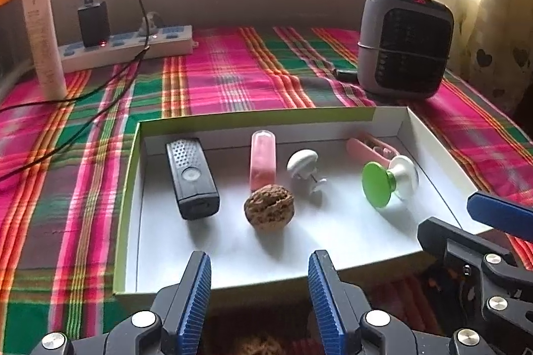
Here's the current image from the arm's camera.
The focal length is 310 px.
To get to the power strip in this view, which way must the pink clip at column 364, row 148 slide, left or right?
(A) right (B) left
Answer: (B)
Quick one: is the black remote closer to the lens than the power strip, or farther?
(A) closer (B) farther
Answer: (A)
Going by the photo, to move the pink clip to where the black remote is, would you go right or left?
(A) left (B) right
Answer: (A)
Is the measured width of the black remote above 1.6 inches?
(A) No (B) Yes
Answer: (A)
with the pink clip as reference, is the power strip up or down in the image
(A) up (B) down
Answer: (A)
